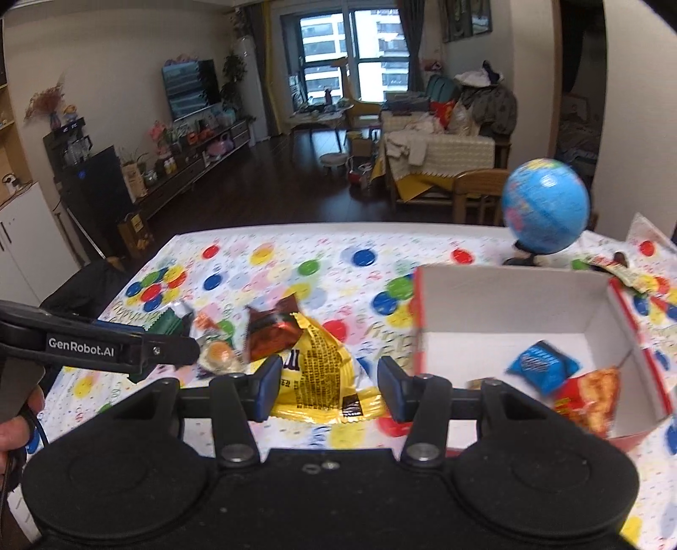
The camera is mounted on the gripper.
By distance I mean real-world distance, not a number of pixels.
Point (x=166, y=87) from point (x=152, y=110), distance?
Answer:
about 0.40 m
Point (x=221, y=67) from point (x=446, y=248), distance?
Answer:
about 4.61 m
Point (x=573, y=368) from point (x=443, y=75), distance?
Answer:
about 4.36 m
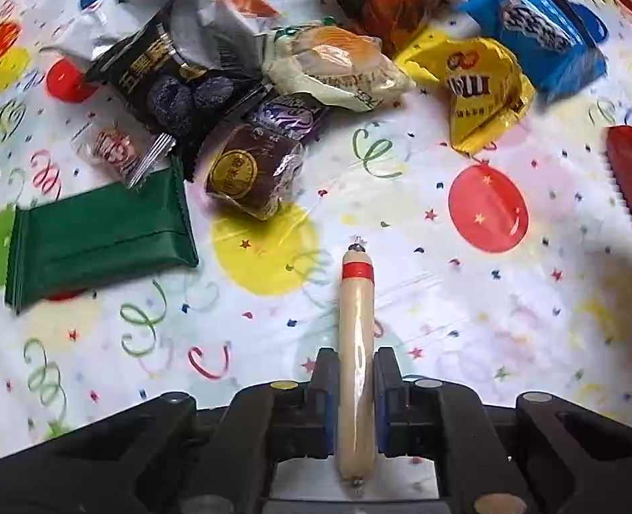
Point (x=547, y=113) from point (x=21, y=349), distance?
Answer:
about 0.27 m
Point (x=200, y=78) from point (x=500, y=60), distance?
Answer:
about 0.13 m
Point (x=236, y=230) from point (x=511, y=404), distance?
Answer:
about 0.13 m
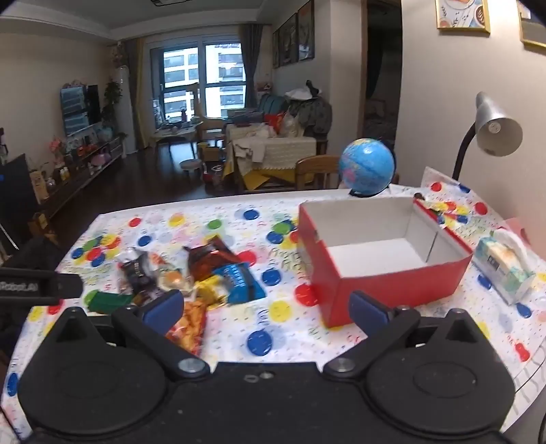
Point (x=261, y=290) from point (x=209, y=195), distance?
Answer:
about 2.23 m
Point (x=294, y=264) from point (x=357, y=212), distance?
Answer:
about 0.17 m
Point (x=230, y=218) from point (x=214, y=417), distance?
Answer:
about 0.62 m
